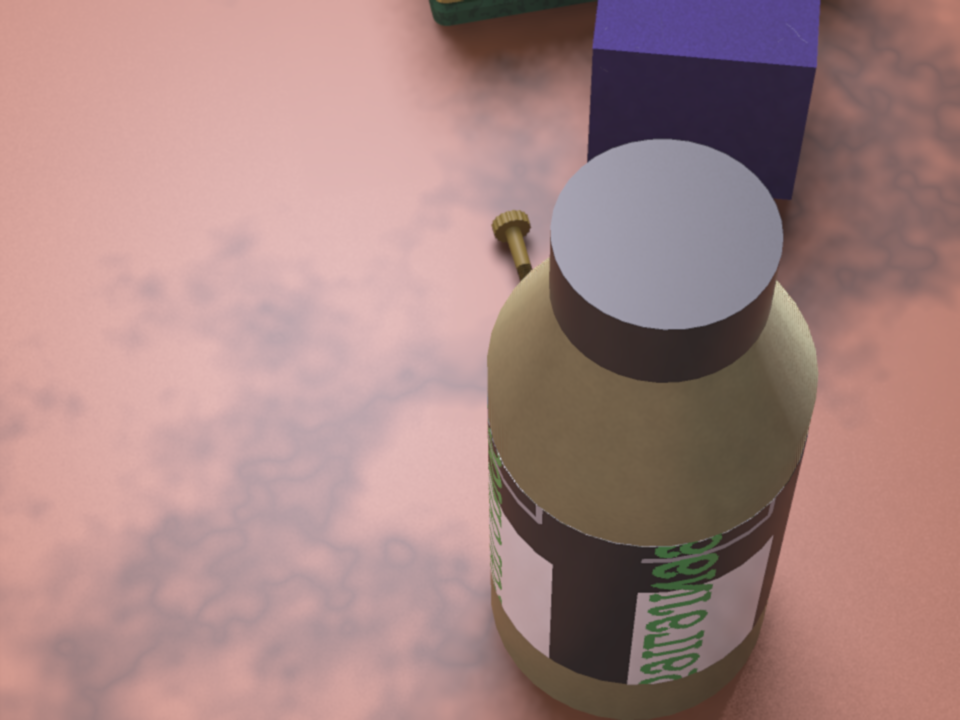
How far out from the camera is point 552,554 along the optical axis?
314 mm

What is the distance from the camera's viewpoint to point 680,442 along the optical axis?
0.287 m

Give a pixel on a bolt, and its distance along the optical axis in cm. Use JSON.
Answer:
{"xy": [514, 234], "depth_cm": 40.2}

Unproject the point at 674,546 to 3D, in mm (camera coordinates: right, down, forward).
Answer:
(27, 26, 302)

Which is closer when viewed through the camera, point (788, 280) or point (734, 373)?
point (734, 373)

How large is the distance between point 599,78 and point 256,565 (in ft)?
0.349

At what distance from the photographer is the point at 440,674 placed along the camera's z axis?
361 millimetres

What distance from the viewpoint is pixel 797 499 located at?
37.7cm

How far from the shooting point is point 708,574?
0.313 meters

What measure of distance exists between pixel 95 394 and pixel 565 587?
112 millimetres

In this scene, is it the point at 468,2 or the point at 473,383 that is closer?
the point at 473,383

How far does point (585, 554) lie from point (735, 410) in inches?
1.39

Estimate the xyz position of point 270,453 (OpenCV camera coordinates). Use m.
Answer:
(-0.037, 0.017, 0.384)

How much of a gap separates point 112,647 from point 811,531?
0.400 feet

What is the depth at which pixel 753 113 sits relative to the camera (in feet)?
1.282

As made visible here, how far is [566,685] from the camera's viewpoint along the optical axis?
13.82 inches

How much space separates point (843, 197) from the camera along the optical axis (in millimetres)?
412

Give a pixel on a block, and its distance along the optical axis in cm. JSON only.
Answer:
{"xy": [707, 79], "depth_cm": 38.4}
